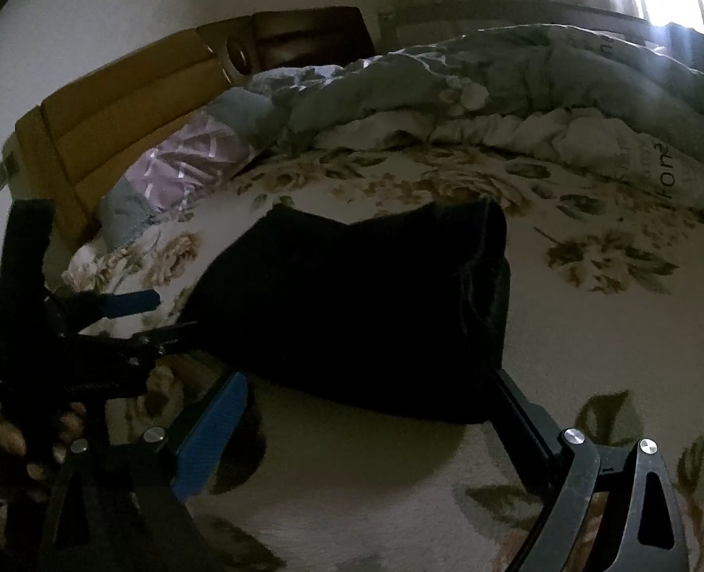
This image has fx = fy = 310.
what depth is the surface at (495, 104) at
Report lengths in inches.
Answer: 17.9
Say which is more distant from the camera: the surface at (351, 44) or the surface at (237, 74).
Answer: surface at (351, 44)
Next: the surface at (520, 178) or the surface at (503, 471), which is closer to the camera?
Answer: surface at (503, 471)
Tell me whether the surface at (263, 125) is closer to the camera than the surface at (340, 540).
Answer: No.
